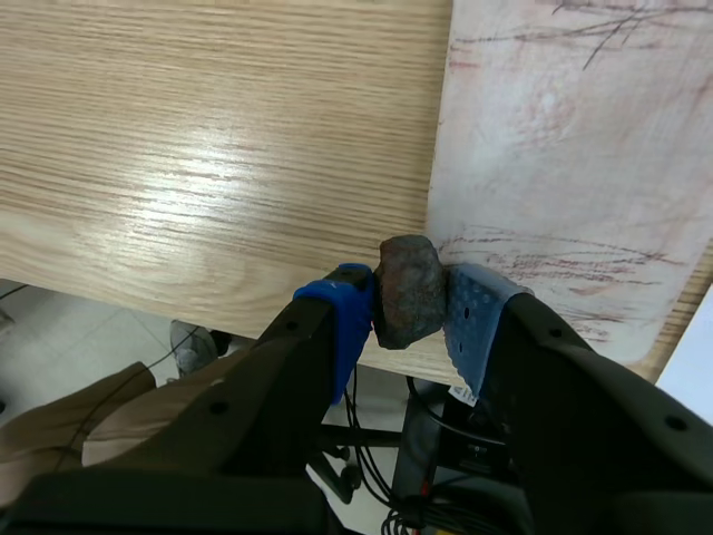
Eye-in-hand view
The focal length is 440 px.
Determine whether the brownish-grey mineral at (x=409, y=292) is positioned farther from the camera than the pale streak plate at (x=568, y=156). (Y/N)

Y

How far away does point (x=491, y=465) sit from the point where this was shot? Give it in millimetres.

402 mm

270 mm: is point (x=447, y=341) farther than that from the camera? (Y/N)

N

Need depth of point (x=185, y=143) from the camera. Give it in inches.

5.2 in

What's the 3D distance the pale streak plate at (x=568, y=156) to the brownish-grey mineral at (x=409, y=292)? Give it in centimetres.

5.8 cm

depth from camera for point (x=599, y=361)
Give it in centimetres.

8.7 cm

